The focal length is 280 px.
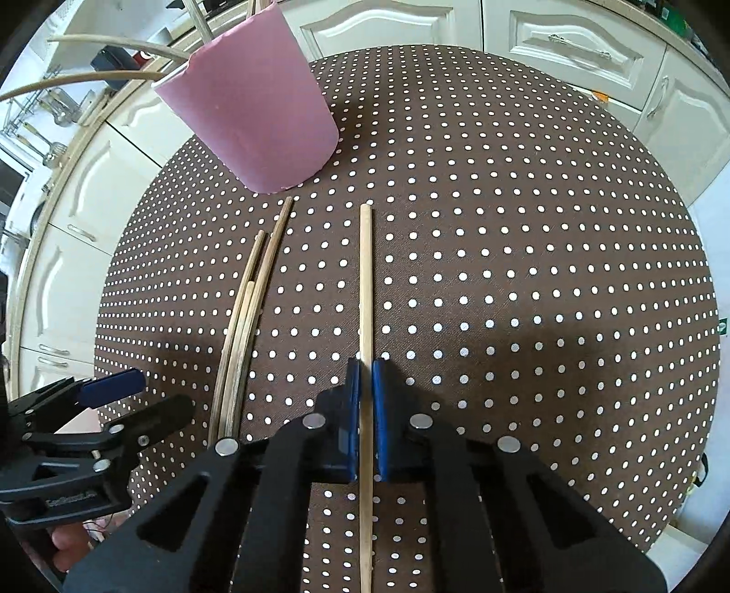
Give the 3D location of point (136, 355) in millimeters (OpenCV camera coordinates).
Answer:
(-183, 46, 167)

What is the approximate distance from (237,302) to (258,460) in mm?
99

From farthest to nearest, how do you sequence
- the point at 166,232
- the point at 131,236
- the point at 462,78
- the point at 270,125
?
the point at 131,236 > the point at 166,232 > the point at 462,78 > the point at 270,125

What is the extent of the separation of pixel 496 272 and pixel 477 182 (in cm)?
4.9

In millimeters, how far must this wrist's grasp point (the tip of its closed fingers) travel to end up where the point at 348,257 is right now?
57

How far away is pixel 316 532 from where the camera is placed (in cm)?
10.2

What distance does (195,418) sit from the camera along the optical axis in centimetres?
13.7

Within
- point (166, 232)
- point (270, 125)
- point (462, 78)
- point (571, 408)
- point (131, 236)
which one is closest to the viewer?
point (571, 408)

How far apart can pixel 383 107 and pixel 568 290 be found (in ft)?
0.514

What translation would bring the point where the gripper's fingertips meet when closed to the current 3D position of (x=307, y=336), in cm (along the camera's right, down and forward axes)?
(-2.8, -1.8, 0.2)

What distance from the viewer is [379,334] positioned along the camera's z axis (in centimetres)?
12.1

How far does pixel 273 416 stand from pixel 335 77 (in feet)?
0.830

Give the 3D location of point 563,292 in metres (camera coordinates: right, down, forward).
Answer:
(0.088, -0.002, 0.102)

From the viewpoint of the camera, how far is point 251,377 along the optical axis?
0.440 feet

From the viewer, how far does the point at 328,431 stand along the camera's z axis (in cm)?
7.5

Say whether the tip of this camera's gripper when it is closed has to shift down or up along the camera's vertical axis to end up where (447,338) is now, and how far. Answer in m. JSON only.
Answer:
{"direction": "up", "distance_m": 0.020}

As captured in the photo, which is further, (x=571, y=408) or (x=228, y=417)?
(x=228, y=417)

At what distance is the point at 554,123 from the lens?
0.122m

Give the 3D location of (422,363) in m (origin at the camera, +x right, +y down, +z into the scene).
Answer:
(0.024, 0.027, 0.112)

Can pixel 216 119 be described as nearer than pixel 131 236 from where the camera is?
Yes

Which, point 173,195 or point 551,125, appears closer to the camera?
point 551,125

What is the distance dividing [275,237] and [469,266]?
0.335 ft

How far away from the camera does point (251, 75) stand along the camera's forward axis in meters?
0.091

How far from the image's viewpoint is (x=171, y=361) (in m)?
0.153

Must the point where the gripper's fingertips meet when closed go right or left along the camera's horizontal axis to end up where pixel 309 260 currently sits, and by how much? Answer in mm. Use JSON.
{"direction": "left", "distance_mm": 29}

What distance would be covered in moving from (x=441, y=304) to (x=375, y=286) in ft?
0.102

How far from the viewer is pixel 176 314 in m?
0.161
